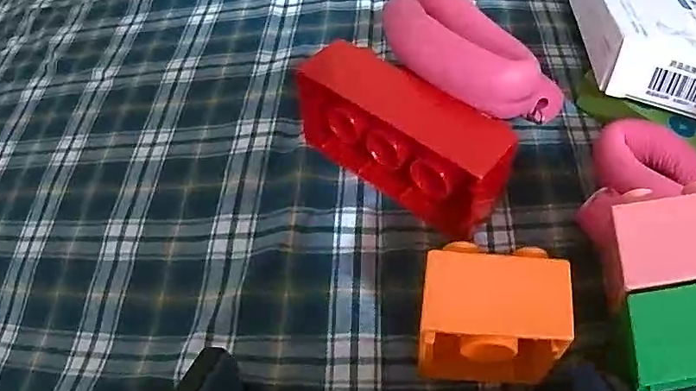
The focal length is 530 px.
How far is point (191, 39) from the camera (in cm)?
20.6
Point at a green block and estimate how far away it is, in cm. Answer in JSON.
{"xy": [692, 288], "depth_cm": 9.7}
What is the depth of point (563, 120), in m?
0.178
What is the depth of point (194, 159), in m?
0.167
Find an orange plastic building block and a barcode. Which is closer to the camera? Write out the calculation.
Orange plastic building block: at (495, 318), depth ≈ 10.4 cm
Barcode: at (666, 38), depth ≈ 14.6 cm
Comparison: 10.4 < 14.6
Closer: orange plastic building block
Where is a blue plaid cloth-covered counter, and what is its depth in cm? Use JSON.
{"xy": [14, 163], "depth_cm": 16.9}
